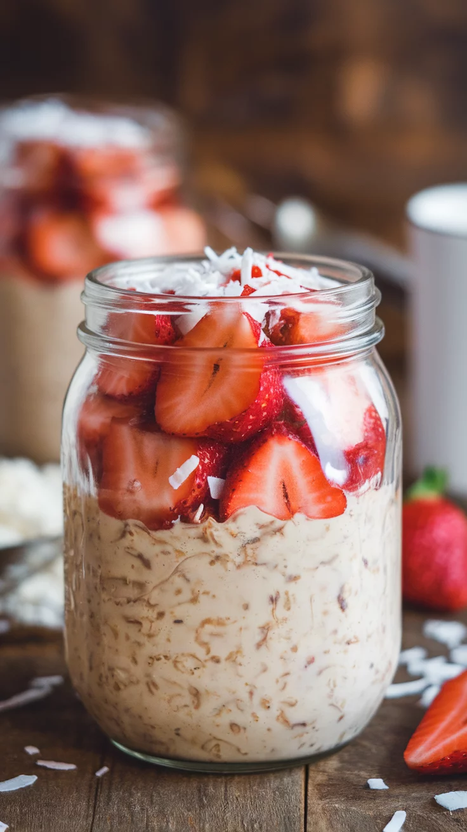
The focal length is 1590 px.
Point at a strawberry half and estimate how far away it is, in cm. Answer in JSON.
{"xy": [218, 380], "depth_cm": 37.6}
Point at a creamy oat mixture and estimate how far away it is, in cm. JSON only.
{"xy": [233, 627], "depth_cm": 38.5}
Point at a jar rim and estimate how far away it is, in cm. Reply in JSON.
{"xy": [176, 304], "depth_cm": 38.0}
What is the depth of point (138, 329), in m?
0.388
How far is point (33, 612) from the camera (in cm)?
49.3
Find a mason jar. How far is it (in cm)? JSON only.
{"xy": [233, 508], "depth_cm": 37.5}
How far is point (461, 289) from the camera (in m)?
0.559
